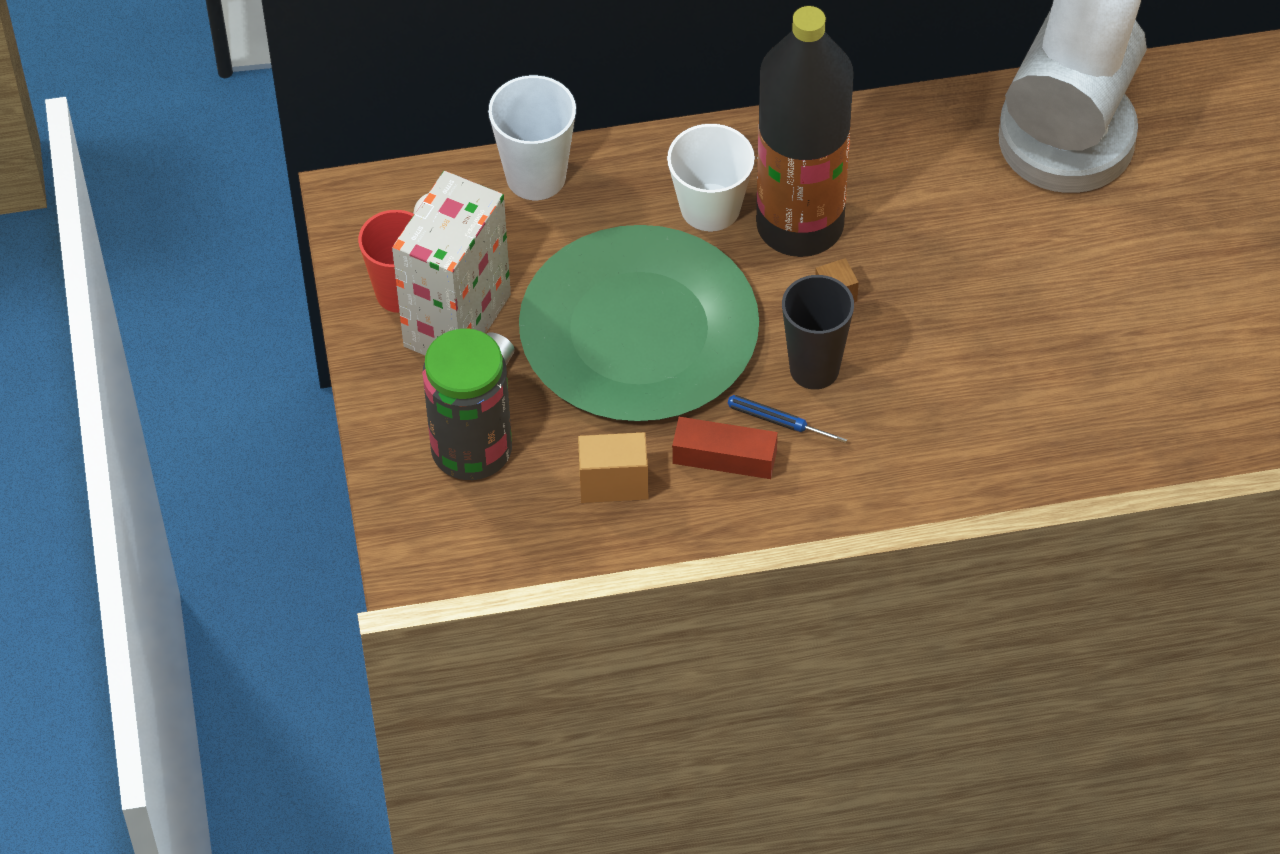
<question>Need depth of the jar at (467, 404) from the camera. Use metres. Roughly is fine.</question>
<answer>3.3 m</answer>
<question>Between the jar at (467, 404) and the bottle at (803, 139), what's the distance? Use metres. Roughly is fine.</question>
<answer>0.4 m</answer>
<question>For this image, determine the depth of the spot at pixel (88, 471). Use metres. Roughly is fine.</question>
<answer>3.2 m</answer>
